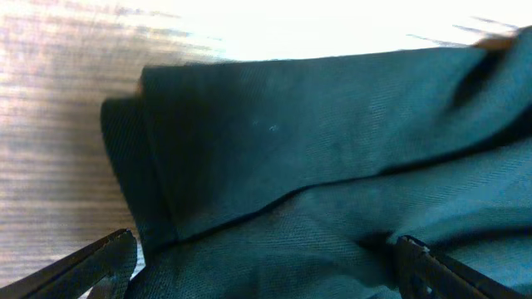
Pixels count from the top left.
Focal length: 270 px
Is the gripper going to be short of the black fabric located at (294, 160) even after moving 50 mm in the direction it points? Answer yes or no.
No.
Determine whether the black fabric is positioned to the right of the gripper in the frame. Answer yes or no.
Yes.
On the wrist camera, does the arm need to shift up or down to be pointed dead at the black fabric?
Up.
